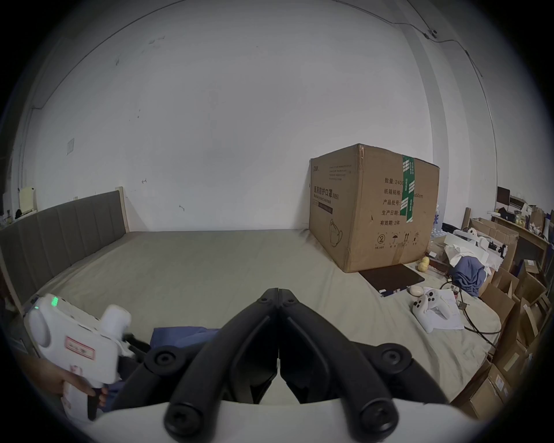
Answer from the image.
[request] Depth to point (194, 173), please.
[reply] 101.3 cm
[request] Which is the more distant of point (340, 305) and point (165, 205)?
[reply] Point (165, 205)
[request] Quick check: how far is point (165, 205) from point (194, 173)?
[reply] 34.2 cm
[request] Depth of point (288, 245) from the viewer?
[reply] 88.2 cm
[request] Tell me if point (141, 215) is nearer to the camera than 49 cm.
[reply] No
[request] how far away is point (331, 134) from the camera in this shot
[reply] 102.5 cm
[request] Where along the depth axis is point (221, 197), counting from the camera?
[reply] 107.8 cm
